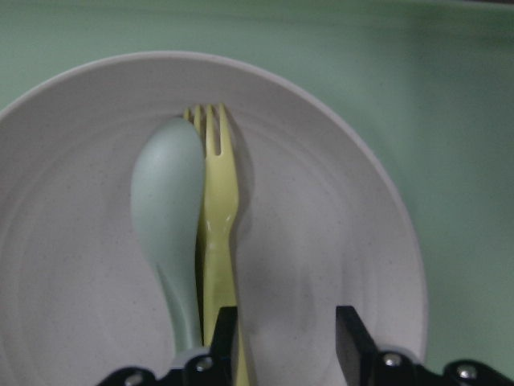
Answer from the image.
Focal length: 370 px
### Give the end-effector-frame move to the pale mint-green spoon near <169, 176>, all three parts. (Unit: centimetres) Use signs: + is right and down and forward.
(-4.9, -6.5, 0.2)

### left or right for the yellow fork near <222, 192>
left

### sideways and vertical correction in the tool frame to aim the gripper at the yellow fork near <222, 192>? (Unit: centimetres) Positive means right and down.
(-2.8, -5.8)

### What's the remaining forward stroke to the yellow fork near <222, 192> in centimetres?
0.8

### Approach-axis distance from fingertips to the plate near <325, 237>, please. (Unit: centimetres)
1.3

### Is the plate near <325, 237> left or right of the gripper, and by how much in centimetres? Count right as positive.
1.8

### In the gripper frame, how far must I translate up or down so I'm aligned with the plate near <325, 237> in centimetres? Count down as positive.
-3.7

